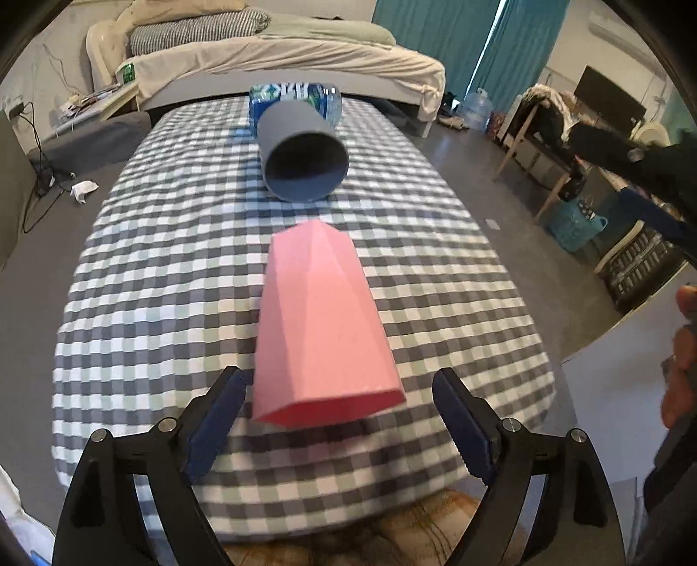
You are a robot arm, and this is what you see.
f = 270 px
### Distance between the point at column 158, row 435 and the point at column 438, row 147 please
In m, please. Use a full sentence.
The distance from the point at column 158, row 435 to the point at column 438, row 147 is 1.992 metres.

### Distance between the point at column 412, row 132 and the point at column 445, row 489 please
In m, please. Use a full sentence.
The distance from the point at column 412, row 132 to the point at column 445, row 489 is 2.041 metres.

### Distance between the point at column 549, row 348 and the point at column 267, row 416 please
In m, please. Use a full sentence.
The distance from the point at column 549, row 348 to the point at column 267, row 416 is 1.175 metres.

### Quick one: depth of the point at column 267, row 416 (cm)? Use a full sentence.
The z-distance from the camera to the point at column 267, row 416 is 8.9 centimetres.

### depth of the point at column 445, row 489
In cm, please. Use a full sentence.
From where the picture was taken, the point at column 445, row 489 is about 12.3 centimetres away.

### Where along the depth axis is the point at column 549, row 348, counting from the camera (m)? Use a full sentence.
From the lens, the point at column 549, row 348 is about 0.836 metres away.

